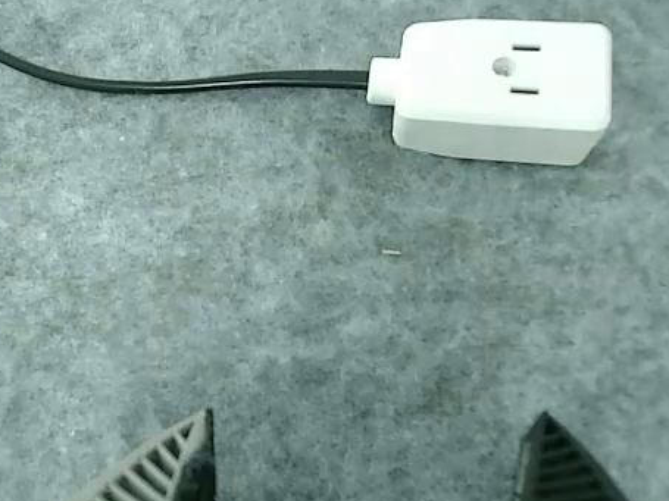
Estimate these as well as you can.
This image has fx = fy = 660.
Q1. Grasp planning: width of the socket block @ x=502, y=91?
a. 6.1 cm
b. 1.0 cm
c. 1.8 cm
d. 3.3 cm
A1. d

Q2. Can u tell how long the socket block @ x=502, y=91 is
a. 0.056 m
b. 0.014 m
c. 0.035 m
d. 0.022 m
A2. a

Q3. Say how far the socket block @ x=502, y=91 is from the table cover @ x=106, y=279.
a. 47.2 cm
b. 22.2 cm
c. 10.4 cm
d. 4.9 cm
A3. c

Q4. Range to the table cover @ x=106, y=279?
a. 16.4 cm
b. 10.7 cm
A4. a

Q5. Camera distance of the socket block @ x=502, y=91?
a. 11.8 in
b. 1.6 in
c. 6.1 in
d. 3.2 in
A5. c

